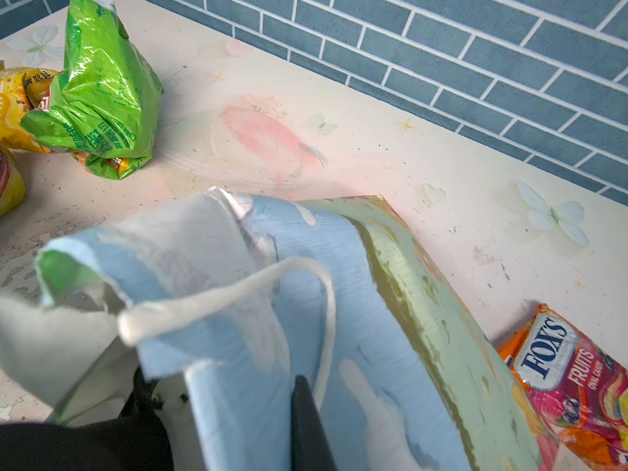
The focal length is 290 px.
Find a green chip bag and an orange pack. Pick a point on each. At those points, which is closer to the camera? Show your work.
Green chip bag: pixel (97, 115), depth: about 30.8 cm
Orange pack: pixel (623, 428), depth: about 25.2 cm
Compare the depths: 25.2 < 30.8
Closer to the camera: orange pack
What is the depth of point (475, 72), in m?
0.458
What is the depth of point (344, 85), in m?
0.538
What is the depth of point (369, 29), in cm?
48.0
